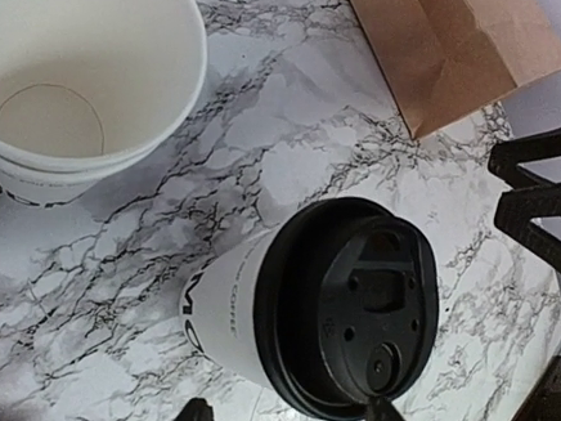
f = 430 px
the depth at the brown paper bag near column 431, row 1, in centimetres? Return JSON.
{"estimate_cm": 33.7}
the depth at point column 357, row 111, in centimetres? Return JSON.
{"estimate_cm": 35.8}
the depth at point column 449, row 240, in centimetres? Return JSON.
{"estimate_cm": 39.6}
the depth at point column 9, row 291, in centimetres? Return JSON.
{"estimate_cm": 19.1}
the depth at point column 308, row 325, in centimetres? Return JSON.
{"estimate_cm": 13.7}
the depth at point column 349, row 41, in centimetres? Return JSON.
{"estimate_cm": 37.3}
